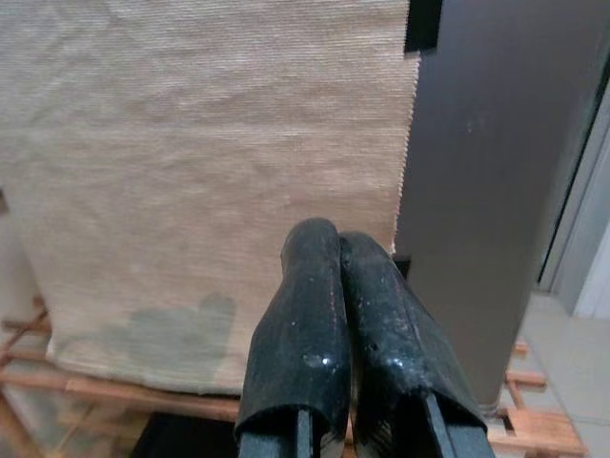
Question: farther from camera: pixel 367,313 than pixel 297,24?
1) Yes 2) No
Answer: 2

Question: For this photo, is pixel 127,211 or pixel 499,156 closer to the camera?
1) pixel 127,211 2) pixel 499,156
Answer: 2

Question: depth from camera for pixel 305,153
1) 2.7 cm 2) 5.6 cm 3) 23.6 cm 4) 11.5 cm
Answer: 3

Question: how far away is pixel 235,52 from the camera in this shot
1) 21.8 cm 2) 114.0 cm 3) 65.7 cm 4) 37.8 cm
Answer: 1

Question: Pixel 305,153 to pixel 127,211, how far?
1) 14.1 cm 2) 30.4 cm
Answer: 1

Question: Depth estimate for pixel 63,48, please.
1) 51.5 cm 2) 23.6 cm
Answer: 2

